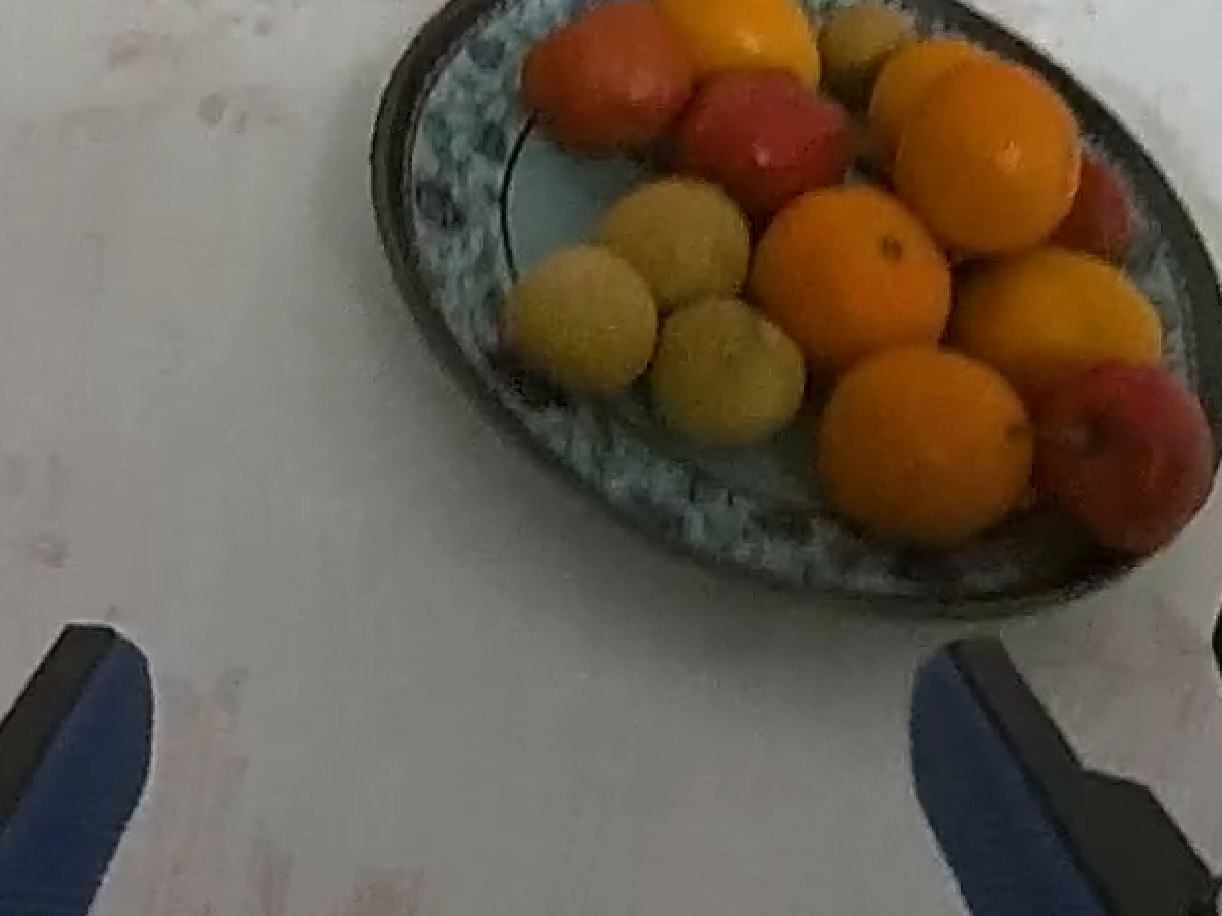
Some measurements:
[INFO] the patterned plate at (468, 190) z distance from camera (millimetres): 233
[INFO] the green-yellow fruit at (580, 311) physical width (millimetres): 24
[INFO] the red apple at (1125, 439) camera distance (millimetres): 176
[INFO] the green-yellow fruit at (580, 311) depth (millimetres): 196
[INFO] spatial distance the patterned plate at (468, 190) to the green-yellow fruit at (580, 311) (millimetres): 47
